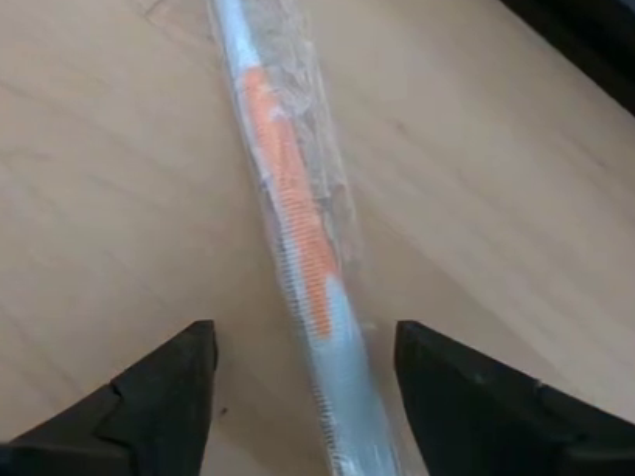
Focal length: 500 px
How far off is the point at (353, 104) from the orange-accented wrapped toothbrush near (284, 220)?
3.2 cm

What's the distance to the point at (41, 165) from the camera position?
10.2 cm

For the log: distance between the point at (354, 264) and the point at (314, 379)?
2.7 cm

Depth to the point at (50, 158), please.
10.2 cm

